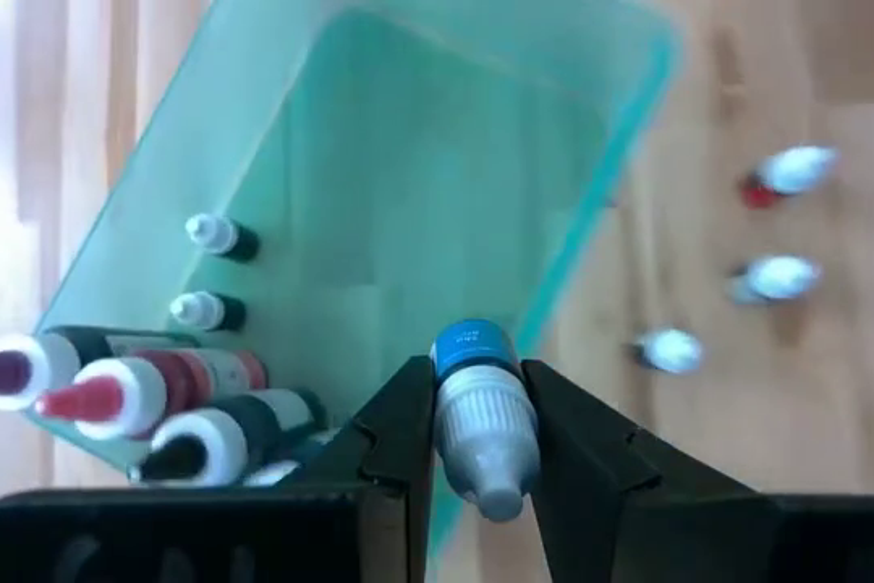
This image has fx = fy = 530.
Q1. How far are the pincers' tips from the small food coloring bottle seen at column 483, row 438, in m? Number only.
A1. 0.03

